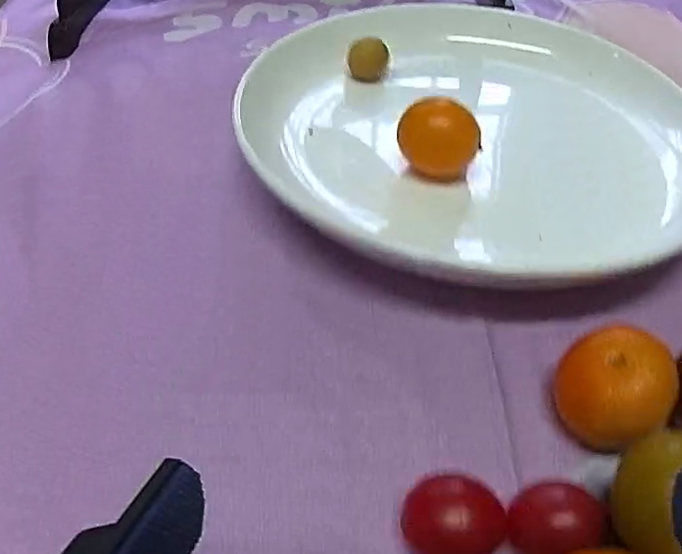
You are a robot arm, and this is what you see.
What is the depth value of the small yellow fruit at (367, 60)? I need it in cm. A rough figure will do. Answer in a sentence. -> The depth is 34 centimeters.
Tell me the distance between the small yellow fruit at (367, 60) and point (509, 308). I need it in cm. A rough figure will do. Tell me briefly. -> Looks like 18 centimeters.
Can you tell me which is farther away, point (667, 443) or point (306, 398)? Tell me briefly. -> Looks like point (306, 398).
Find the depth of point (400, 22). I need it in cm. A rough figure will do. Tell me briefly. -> Depth: 37 centimeters.
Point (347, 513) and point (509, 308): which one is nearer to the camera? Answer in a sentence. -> The closer one is point (347, 513).
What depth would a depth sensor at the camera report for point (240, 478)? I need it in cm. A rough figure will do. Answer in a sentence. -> I'd say 19 centimeters.
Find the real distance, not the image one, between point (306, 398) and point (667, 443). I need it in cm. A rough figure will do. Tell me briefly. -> Approximately 12 centimeters.
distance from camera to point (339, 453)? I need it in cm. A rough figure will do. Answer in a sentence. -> The camera is 20 centimeters from point (339, 453).
